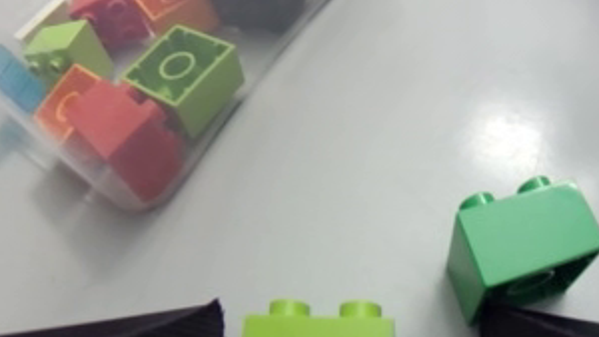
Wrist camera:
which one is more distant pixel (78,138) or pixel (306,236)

pixel (306,236)

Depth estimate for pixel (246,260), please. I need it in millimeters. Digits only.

134

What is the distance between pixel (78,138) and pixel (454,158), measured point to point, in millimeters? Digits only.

112

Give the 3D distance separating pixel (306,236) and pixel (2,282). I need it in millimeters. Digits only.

126

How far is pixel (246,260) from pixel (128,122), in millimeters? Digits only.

53

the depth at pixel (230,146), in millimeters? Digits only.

160

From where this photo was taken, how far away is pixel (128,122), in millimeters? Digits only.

123

